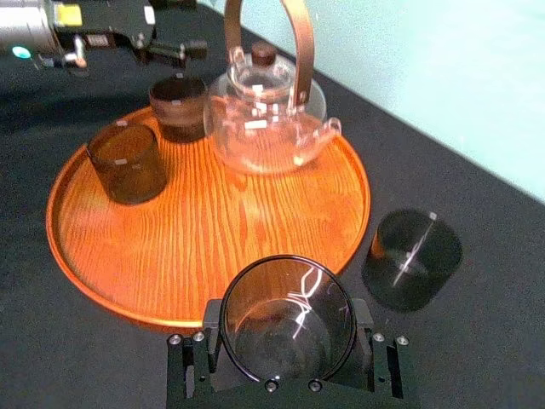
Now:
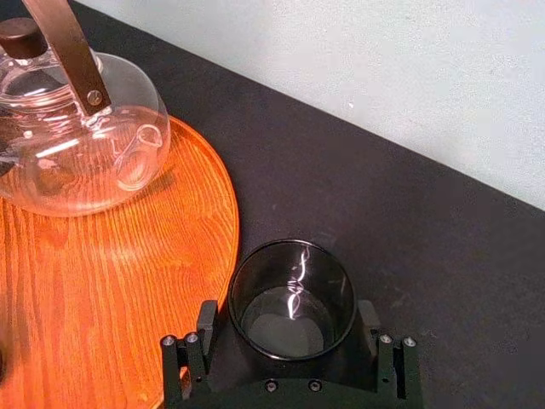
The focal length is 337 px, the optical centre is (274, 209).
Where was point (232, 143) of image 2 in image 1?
[361, 149]
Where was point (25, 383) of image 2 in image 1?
[226, 263]
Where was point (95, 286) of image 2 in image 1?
[266, 220]
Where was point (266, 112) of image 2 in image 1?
[389, 132]
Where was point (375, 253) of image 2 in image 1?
[467, 245]
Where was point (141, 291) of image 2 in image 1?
[297, 230]
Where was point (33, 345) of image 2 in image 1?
[229, 244]
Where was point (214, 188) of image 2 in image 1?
[348, 177]
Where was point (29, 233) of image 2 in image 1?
[221, 178]
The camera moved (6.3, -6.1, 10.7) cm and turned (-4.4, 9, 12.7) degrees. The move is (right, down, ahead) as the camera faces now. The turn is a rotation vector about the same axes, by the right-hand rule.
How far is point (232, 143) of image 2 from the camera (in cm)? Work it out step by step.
Same point in image 1: (361, 149)
Lens distortion: small
Without the rotation = (361, 149) rotated by (4.4, -9, -12.7) degrees = (290, 112)
Disparity in x = 290 - 232 = 58 px
Pixels from centre = 290 - 274 = 16 px
Depth = (focal length · move right - pixels from centre · move ahead) / disparity = (337 · 6.3 - 16 · 10.7) / 58 = (2123.1 - 171.2) / 58 = 1951.9 / 58 = 33.7 cm
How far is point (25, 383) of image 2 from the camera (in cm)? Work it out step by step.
Same point in image 1: (226, 263)
Lens distortion: small
Without the rotation = (226, 263) rotated by (4.4, -9, -12.7) degrees = (182, 254)
Disparity in x = 182 - 25 = 157 px
Pixels from centre = 182 - 274 = -92 px
Depth = (focal length · move right - pixels from centre · move ahead) / disparity = (337 · 6.3 - (-92) · 10.7) / 157 = (2123.1 - (-984.4)) / 157 = 3107.5 / 157 = 19.8 cm
